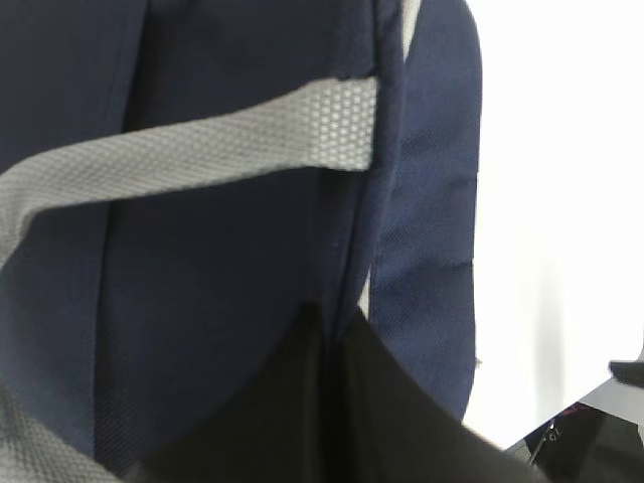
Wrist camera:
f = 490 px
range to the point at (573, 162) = 55.6cm
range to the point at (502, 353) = 50.3cm
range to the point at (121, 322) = 14.4cm
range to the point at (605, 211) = 60.7cm
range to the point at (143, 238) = 14.2cm
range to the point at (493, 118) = 46.9cm
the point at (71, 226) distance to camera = 14.3cm
